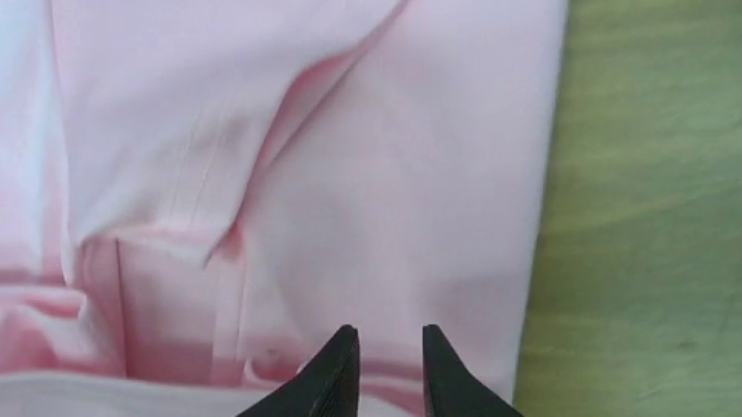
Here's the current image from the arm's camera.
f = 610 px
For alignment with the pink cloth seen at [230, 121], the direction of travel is left.
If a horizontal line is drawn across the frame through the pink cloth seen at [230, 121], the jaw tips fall below it.
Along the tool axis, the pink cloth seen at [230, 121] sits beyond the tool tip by 6 cm.
